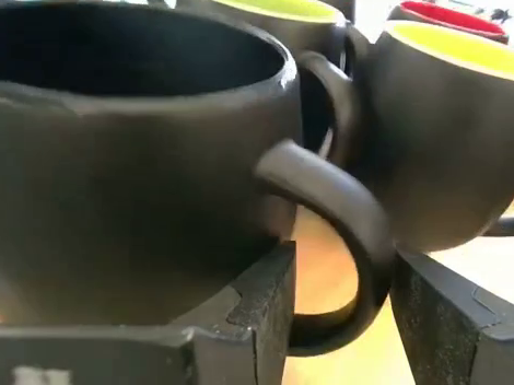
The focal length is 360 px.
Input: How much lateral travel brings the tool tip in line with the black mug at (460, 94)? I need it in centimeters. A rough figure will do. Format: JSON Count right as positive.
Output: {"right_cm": 5}
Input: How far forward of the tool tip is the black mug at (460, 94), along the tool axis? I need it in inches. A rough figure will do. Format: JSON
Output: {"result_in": 2}
